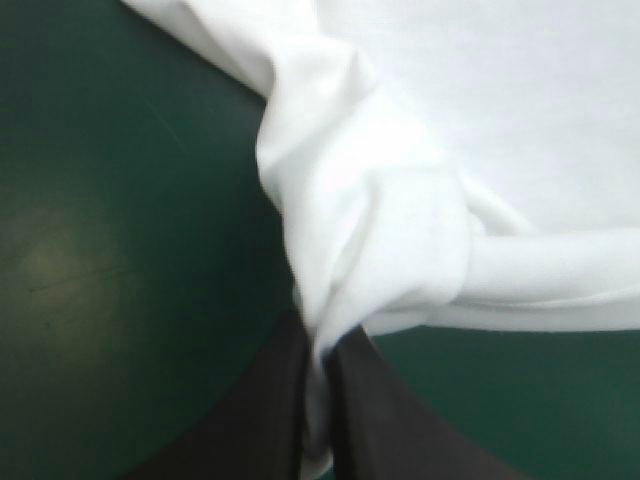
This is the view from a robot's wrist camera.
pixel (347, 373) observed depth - 3.4 in
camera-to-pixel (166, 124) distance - 6.6 in
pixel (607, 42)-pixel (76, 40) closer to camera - pixel (76, 40)
